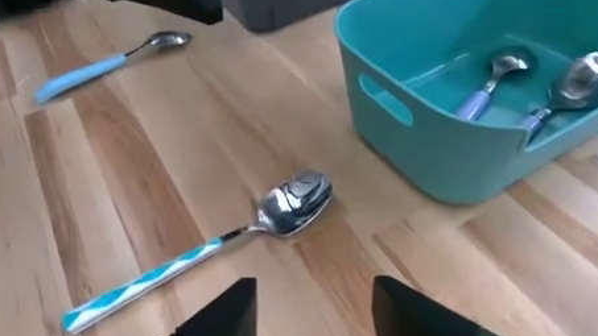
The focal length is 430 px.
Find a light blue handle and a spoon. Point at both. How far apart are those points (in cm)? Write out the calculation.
Light blue handle: pixel (77, 77), depth ≈ 39.0 cm
Spoon: pixel (165, 41), depth ≈ 41.3 cm
Offset across the image ≈ 8.6 cm
Depth offset = 41.3 - 39.0 = 2.3 cm
Total distance = √(offset across the image² + depth offset²) = √(8.6² + 2.3²) = 8.9 cm
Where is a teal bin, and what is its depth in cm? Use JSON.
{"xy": [423, 32], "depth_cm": 31.4}
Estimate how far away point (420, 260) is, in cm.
24.8
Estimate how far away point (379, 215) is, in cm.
27.0
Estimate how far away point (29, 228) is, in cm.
29.6
